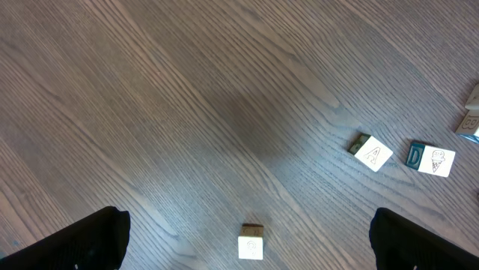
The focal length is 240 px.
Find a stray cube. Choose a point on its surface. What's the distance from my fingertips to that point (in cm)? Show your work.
Where the fingertips would meet: pixel (238, 221), depth ≈ 9.5 cm
Stray cube: pixel (250, 238), depth ≈ 30.1 cm
Forward = object depth − fingertip depth = 30.1 − 9.5 = 20.6 cm
Right of the fingertips ≈ 1.3 cm
Down from the fingertips ≈ 9.4 cm
Straight-line distance = √(forward² + right² + down²) = √(20.6² + 1.3² + 9.4²) = 22.7 cm
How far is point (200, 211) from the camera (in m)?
0.338
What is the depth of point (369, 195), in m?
0.302
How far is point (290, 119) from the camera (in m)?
0.308
